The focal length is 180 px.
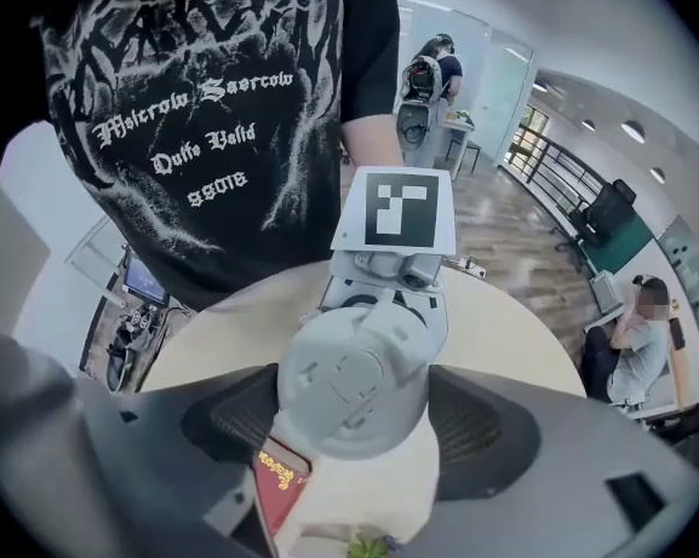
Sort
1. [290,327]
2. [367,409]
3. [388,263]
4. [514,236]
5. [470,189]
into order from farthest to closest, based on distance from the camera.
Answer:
[470,189] > [514,236] > [290,327] > [388,263] > [367,409]

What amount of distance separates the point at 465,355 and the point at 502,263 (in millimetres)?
1637

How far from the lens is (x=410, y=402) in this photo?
0.077 m

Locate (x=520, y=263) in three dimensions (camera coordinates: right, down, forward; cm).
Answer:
(164.0, -14.7, 137.4)

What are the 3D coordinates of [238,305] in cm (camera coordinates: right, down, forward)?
(-21.4, 5.2, 32.0)

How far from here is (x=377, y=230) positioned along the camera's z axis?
0.438 feet

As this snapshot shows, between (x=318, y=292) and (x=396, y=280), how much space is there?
8.25 inches

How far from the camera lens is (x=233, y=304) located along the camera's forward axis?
0.321 meters

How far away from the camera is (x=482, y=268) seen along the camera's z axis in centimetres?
134.3

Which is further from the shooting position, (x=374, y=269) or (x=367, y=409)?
(x=374, y=269)

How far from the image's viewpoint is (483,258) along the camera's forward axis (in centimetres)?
140.4

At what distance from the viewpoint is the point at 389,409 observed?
0.077m

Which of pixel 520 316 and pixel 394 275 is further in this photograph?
pixel 520 316

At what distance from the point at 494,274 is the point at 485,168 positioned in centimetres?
255.8

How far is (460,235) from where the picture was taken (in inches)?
61.00

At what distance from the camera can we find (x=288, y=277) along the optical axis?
354 mm

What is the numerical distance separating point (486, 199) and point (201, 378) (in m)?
2.925

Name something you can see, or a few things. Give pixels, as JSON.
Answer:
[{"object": "lid", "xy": [353, 381]}]
